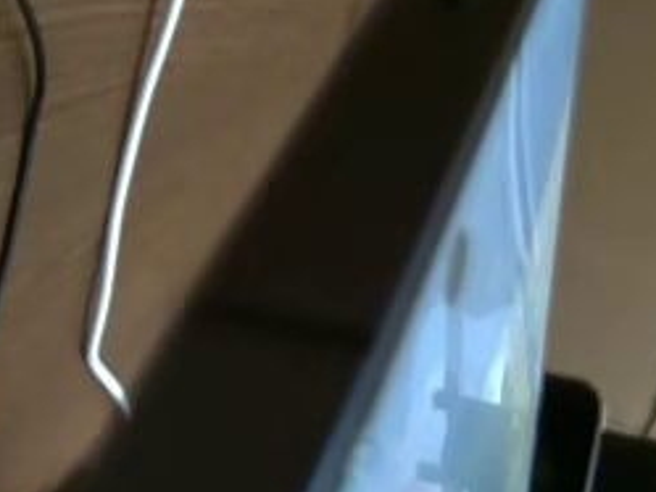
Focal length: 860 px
> Depth of pixel [193, 185] minus depth of pixel [27, 35] in centimeters? Tell me briefly.
Pixel [193, 185] is more remote from the camera than pixel [27, 35] by 24.3 cm.
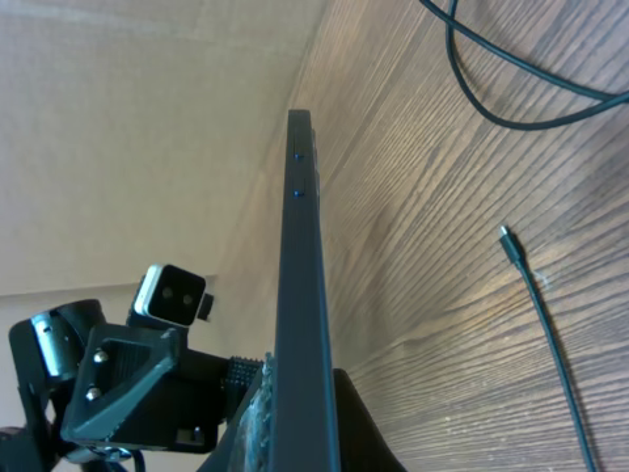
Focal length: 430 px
> Depth of pixel [520, 428] minus depth of pixel [258, 424] in centimeters? Tell me briefly.
Pixel [520, 428] is more remote from the camera than pixel [258, 424] by 24.7 cm.
